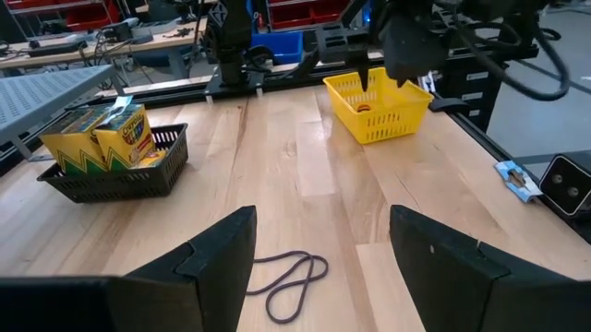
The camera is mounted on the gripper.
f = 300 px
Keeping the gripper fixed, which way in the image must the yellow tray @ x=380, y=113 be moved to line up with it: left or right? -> left
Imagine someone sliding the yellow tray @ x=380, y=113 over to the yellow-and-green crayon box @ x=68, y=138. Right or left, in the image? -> left
